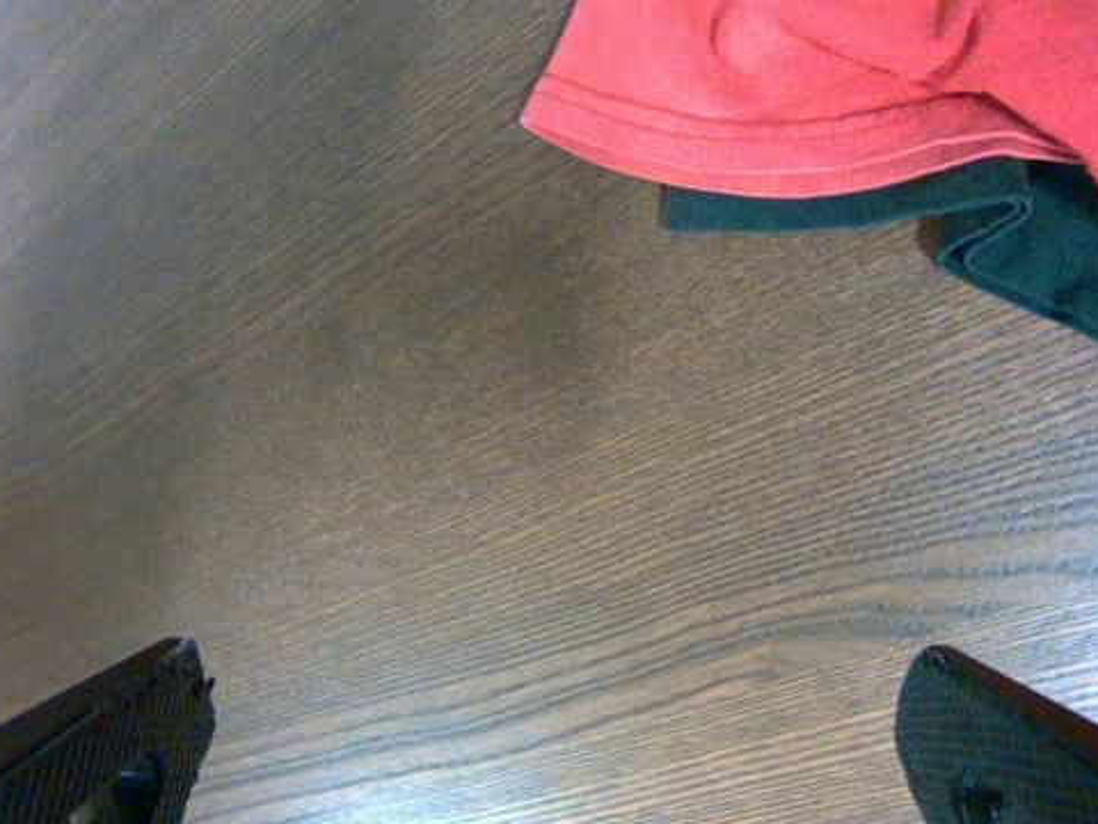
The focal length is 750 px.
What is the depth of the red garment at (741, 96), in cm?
20.7
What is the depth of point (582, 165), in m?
0.24
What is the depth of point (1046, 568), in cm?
19.4
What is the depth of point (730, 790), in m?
0.23
